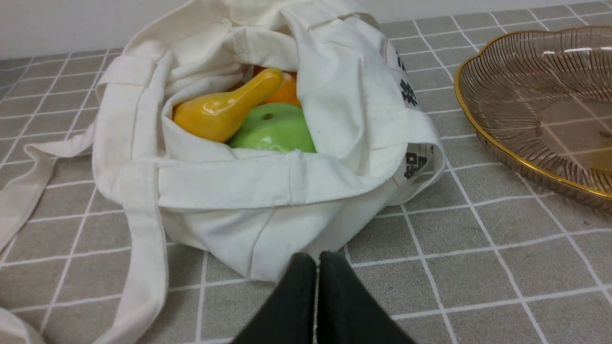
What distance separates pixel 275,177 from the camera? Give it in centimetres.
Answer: About 22.3 centimetres
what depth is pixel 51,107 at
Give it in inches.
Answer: About 17.3 inches
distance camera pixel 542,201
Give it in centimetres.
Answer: About 30.9 centimetres
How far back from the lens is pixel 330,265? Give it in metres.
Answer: About 0.105 metres
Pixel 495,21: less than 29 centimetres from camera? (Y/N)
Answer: N
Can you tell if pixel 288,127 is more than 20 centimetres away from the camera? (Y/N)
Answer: Y
